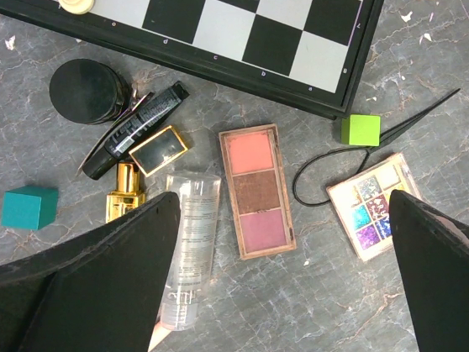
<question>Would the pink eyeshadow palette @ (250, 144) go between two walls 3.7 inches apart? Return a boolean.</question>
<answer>True</answer>
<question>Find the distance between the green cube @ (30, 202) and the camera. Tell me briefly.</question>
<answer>Depth: 10.1 inches.</answer>
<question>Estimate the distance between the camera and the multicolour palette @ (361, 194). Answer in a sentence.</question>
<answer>That's 12.1 inches.</answer>
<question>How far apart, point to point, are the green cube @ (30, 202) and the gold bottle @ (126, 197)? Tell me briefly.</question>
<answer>Somewhere around 2.5 inches.</answer>
